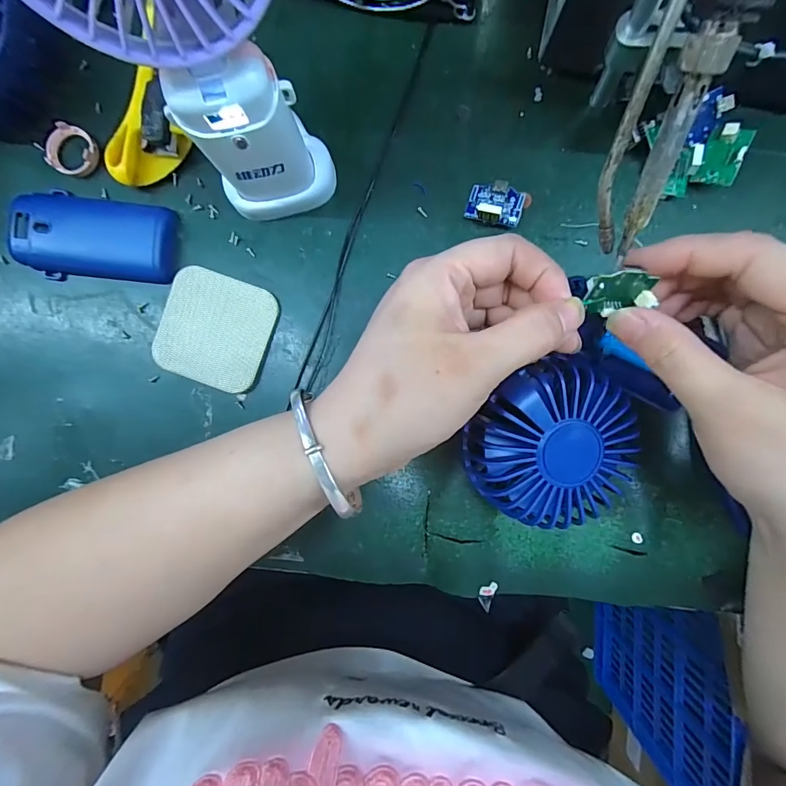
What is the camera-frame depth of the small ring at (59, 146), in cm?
25.0
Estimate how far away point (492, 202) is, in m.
0.237
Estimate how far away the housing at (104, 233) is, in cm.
24.7
